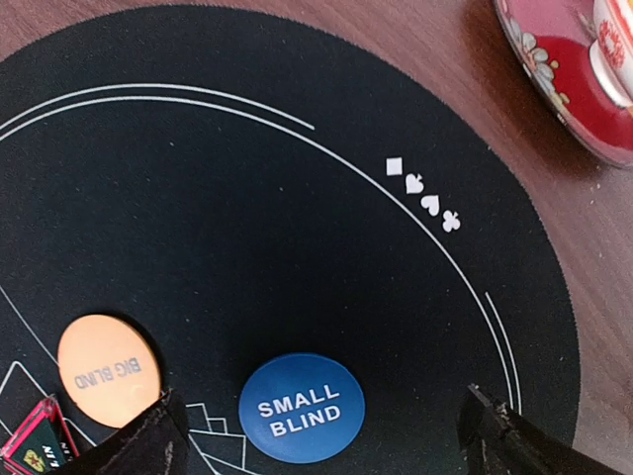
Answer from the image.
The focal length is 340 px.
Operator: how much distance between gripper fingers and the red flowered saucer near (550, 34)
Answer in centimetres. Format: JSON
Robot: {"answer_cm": 23}
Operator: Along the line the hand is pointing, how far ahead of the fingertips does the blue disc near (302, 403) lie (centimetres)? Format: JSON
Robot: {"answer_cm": 2}
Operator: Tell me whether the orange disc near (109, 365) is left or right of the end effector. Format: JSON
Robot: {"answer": "left"}
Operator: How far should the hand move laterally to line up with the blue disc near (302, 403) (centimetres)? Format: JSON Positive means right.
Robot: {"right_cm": -1}
